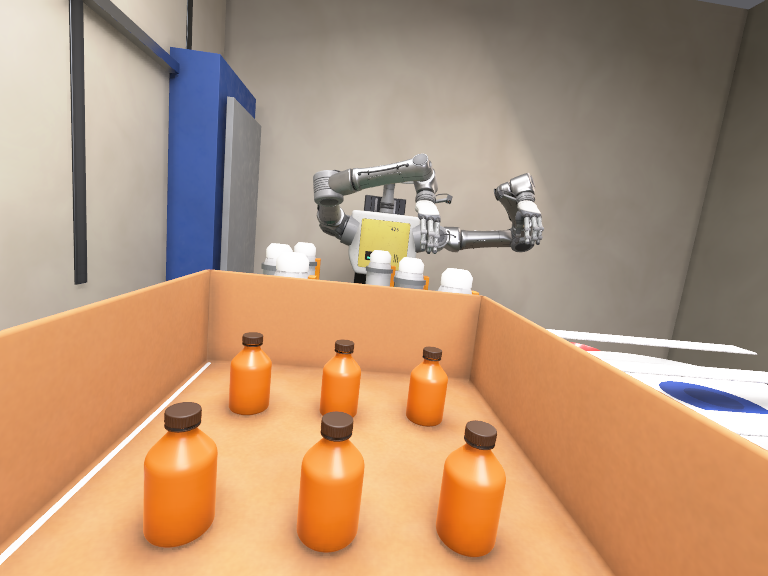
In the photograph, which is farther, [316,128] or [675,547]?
[316,128]

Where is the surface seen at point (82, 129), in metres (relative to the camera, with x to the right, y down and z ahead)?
(-0.877, -0.461, 1.100)

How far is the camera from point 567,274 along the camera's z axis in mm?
2474

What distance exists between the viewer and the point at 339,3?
2.116m

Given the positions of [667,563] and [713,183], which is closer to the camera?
[667,563]

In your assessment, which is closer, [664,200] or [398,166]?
[398,166]

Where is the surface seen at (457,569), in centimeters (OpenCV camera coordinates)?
(6.2, 23.9, 32.1)

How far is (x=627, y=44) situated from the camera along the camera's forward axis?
226.5 cm

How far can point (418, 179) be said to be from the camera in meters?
1.189

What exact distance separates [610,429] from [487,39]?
246.8 cm

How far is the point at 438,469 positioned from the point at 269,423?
0.232m

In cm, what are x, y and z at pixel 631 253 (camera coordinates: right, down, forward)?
(162.5, -22.7, 248.2)

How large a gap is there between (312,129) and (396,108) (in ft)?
1.671

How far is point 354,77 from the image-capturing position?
2.184m

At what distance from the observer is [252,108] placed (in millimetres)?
2067

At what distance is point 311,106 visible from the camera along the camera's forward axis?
219.3 cm

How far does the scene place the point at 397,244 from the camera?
1.677 meters

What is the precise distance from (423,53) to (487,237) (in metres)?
1.260

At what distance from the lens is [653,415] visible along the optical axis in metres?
0.302

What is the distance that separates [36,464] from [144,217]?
54.53 inches

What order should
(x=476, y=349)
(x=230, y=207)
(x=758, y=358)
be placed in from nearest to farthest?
(x=476, y=349) < (x=230, y=207) < (x=758, y=358)

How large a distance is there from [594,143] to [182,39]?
7.544ft

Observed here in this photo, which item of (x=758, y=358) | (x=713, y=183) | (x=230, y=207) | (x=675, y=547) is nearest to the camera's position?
(x=675, y=547)
